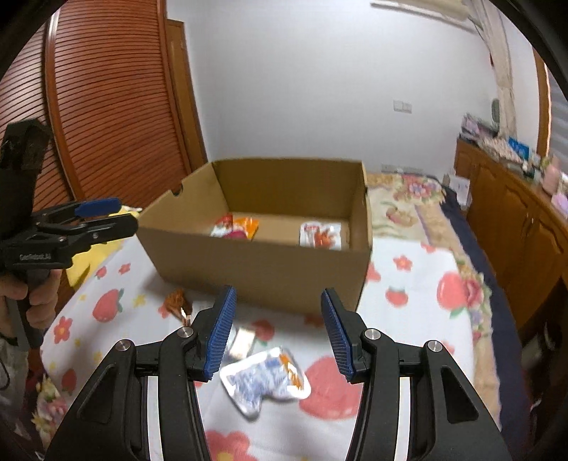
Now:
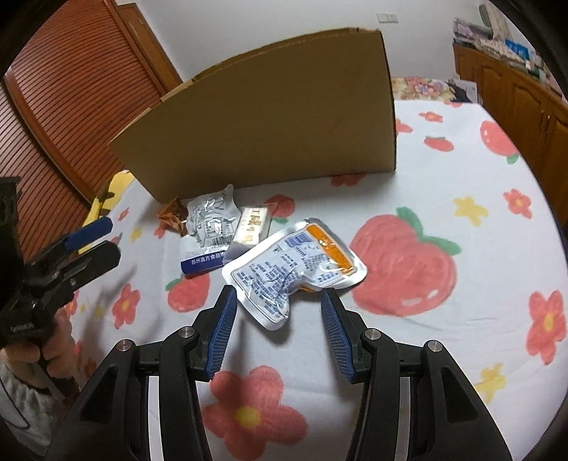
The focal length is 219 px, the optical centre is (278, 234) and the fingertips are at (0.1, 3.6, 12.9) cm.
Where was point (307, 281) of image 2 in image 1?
[273, 393]
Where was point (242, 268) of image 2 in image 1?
[234, 375]
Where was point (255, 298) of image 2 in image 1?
[240, 395]
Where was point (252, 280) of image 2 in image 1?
[240, 384]
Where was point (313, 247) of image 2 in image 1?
[281, 370]
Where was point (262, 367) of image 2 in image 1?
[238, 432]
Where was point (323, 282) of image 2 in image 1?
[282, 393]
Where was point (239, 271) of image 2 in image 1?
[232, 376]
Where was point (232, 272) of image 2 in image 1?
[227, 376]
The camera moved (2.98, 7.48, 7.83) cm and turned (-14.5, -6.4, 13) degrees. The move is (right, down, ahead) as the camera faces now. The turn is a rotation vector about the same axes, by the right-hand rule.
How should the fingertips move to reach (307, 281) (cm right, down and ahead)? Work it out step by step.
Match in image 1: (273, 393)
Lens distortion: too large to triangulate
Depth ≈ 12.7 cm
Right of the camera = (x − centre x) × depth / focal length = (307 − 278) × 12.7 / 219 = 1.7 cm
Down from the camera = (y − centre y) × depth / focal length = (281 − 234) × 12.7 / 219 = 2.7 cm
Offset = (right, down, depth) − fingertips = (1.7, 2.7, 12.7) − (0.1, 3.6, 12.9) = (1.6, -0.9, -0.2) cm
Between the fingers? yes
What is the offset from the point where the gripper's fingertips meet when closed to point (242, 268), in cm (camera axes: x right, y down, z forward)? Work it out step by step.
Match in image 1: (234, 375)
Lens distortion: large, but it has little effect on this depth
Without the rotation = (234, 375) rotated by (14.5, 6.4, -13) degrees = (285, 309)
Disparity in x = 285 − 242 = 43 px
Pixels from centre = 285 − 278 = 7 px
Depth = (focal length × move right − pixels from centre × move ahead) / disparity = (219 × 2.98 − 7 × 7.83) / 43 = (652.62 − 54.81) / 43 = 597.81 / 43 = 13.9 cm
Right of the camera = (x − centre x) × depth / focal length = (242 − 278) × 13.9 / 219 = -2.3 cm
Down from the camera = (y − centre y) × depth / focal length = (268 − 234) × 13.9 / 219 = 2.2 cm
Offset = (right, down, depth) − fingertips = (-2.3, 2.2, 13.9) − (0.1, 3.6, 12.9) = (-2.4, -1.4, 1.0) cm
Between the fingers? maybe
